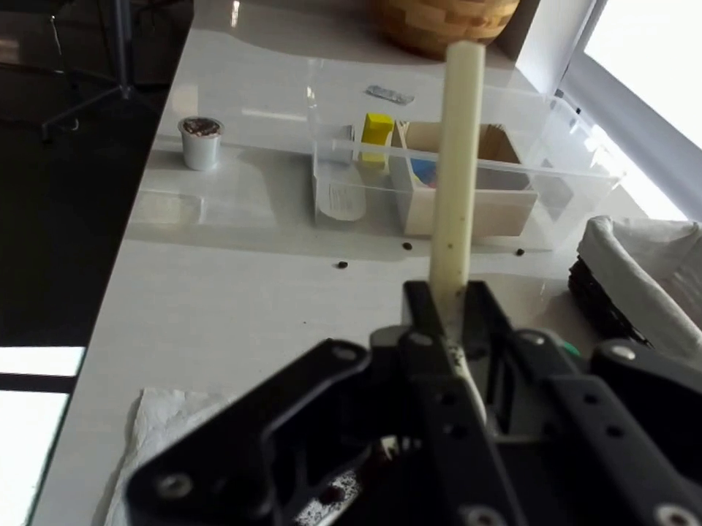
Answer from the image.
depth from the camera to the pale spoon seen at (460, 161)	158 mm
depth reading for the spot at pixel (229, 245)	516 mm
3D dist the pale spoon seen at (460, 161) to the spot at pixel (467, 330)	49 mm
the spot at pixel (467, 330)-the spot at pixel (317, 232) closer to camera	the spot at pixel (467, 330)
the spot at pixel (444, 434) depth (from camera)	88 mm
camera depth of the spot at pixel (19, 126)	2047 mm
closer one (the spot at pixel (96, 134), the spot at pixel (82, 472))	the spot at pixel (82, 472)
